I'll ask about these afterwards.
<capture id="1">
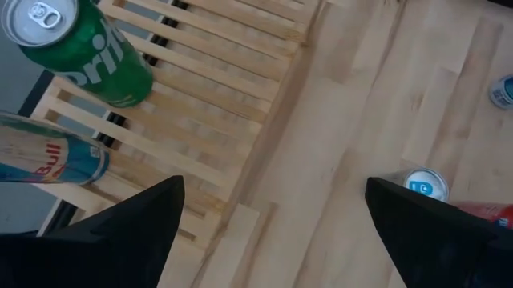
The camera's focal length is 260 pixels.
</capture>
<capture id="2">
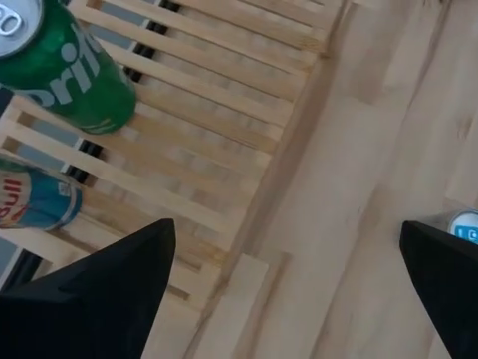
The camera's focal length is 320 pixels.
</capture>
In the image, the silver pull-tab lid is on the left.
